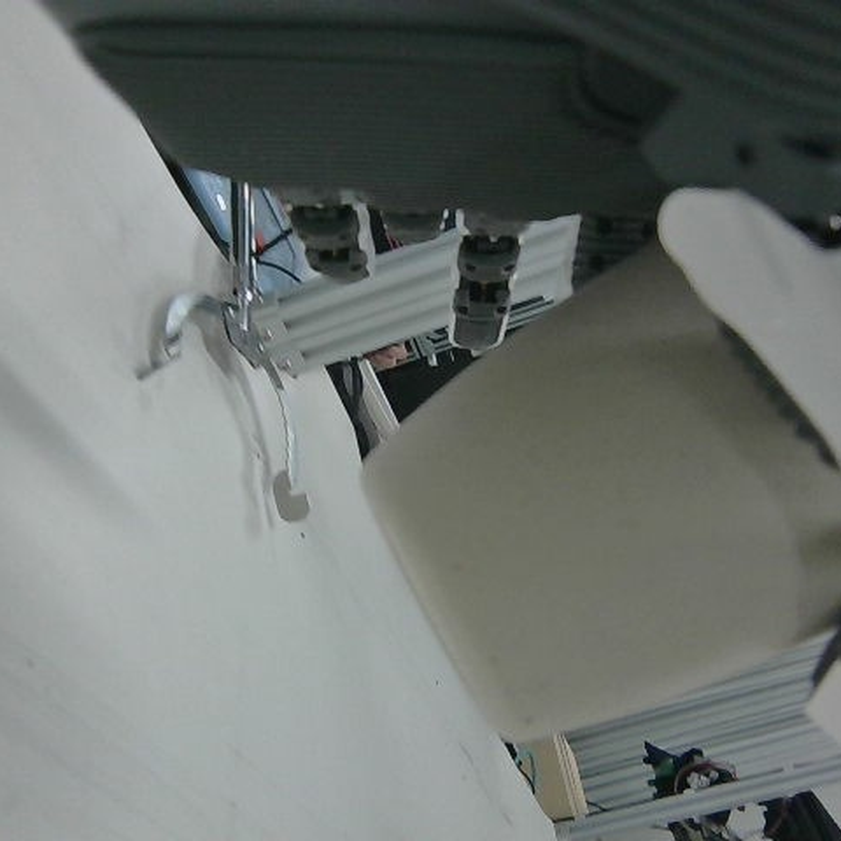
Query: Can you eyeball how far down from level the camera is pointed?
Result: 8 deg
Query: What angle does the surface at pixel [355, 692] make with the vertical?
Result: 90 deg
